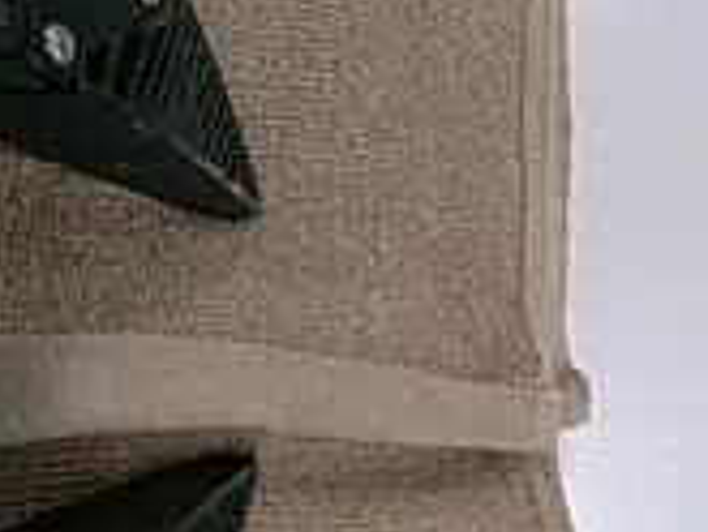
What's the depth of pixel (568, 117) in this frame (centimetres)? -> About 27.0 cm
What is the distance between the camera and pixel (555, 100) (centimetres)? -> About 26.6 cm
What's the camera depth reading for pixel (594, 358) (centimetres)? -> About 27.1 cm
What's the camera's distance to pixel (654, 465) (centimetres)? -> About 28.0 cm
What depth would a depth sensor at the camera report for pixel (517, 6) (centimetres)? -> About 26.0 cm
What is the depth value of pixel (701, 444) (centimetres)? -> About 29.2 cm
